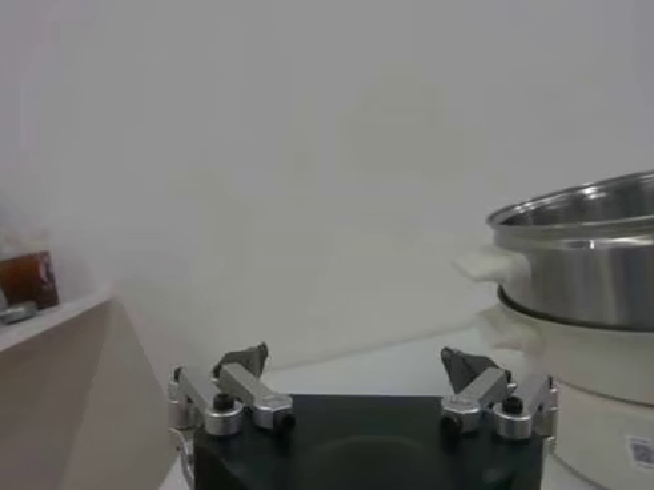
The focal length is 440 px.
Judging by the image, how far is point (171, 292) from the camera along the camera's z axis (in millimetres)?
777

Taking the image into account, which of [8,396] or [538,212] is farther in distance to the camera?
[8,396]

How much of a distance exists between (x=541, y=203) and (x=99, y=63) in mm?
710

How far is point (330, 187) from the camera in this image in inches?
28.79

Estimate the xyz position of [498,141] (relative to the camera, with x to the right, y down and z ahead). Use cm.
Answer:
(28.0, -16.8, 70.3)

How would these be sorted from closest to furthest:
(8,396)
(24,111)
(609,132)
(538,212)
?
(538,212) < (609,132) < (24,111) < (8,396)

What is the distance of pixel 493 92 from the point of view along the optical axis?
2.277 ft

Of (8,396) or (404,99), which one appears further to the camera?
(8,396)

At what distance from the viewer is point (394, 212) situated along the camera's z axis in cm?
73.0

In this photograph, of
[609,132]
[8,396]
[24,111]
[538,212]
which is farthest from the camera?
[8,396]

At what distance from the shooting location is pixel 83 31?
0.723 m

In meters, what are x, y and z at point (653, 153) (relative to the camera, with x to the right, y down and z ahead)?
(0.527, -0.147, 0.687)

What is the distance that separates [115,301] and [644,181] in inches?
32.02

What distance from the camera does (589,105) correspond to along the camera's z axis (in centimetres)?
68.6

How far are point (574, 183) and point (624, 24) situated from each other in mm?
253

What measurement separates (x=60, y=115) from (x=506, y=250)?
29.36 inches

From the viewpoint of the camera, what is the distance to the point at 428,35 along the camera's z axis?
689mm

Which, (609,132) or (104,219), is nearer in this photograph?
(609,132)

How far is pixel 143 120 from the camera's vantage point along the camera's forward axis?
29.02 inches

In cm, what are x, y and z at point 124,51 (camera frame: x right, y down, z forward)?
(-33.1, -31.7, 72.3)

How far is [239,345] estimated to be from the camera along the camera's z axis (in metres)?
0.780

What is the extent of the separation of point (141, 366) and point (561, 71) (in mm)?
875

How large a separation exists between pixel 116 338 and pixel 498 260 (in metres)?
0.702
